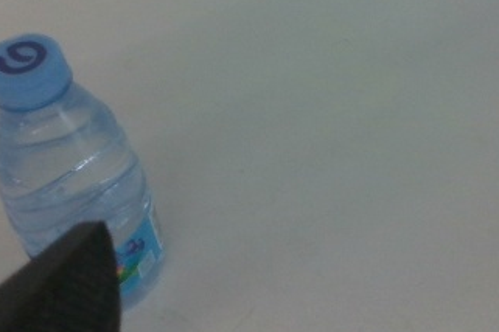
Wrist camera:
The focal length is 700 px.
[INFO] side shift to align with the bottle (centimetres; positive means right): -11.0
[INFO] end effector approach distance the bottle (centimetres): 16.9
